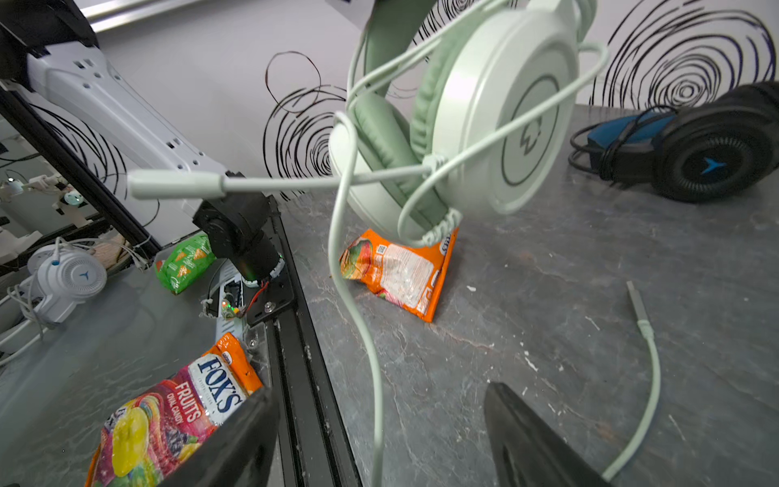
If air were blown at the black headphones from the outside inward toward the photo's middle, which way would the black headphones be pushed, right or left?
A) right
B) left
B)
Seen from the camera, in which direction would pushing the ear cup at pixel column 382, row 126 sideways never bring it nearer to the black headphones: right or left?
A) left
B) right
A)
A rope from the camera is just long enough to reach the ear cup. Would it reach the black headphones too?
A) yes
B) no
B)
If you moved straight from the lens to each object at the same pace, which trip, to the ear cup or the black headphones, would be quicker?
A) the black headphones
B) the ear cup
B)
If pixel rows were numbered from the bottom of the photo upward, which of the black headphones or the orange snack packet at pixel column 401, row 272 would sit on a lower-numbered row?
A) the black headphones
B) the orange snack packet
B)
